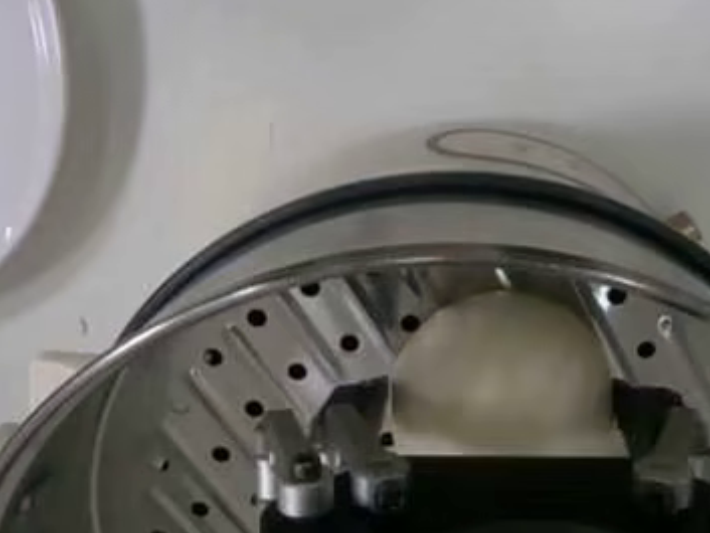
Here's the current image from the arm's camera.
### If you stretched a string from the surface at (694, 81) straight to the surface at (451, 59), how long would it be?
Roughly 13.2 centimeters in a straight line.

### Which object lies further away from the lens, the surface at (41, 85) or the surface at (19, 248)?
I think the surface at (19, 248).

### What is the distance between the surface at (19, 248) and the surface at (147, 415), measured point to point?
That's roughly 19.9 centimeters.

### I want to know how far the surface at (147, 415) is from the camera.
It's about 26.4 centimeters away.

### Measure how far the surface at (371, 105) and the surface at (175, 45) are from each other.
That's roughly 10.4 centimeters.

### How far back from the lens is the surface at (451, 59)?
It's about 33.8 centimeters away.

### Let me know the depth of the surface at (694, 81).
Maybe 32.3 centimeters.

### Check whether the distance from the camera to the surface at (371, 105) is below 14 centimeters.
No

